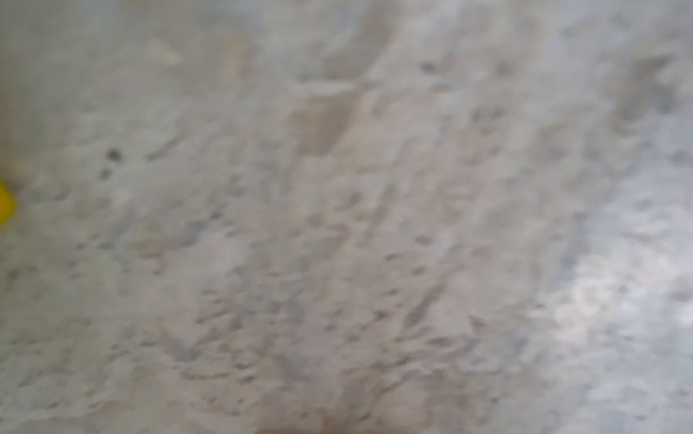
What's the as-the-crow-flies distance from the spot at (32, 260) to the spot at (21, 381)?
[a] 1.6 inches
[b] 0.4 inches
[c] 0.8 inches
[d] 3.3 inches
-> c
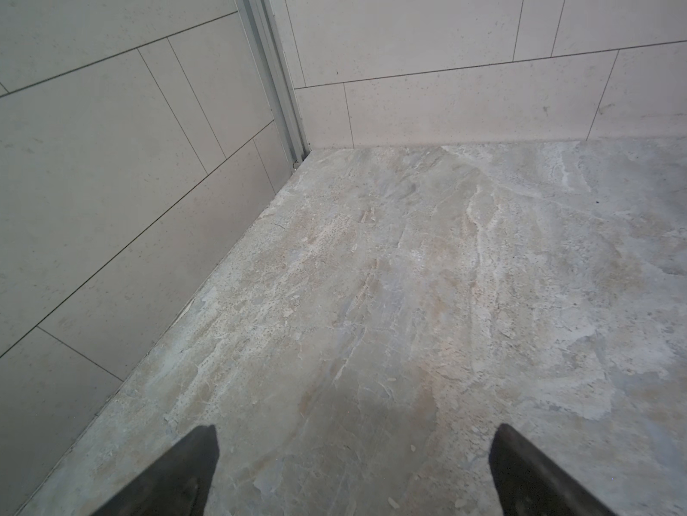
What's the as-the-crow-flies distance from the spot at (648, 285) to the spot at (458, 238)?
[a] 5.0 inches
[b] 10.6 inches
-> a
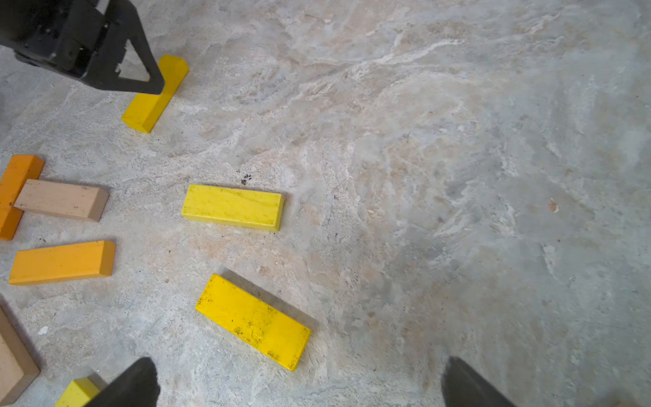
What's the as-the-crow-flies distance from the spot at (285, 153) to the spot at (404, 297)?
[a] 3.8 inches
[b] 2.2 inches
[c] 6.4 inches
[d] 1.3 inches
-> c
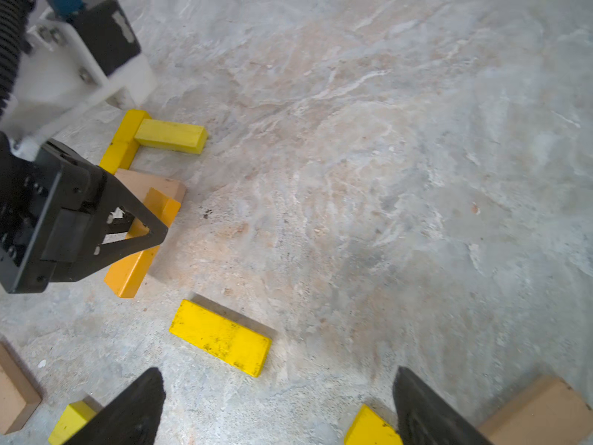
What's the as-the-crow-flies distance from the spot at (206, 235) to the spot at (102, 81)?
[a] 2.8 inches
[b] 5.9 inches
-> b
